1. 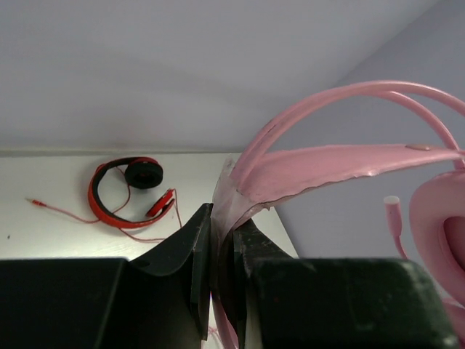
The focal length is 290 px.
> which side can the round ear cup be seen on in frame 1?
left
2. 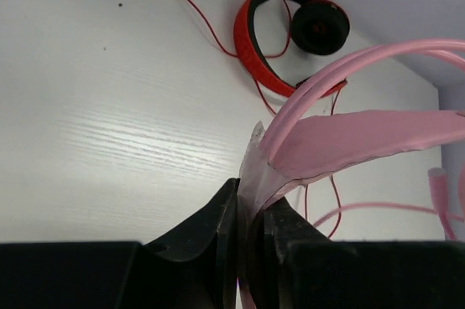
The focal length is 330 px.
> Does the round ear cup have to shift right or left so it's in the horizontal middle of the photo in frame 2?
left
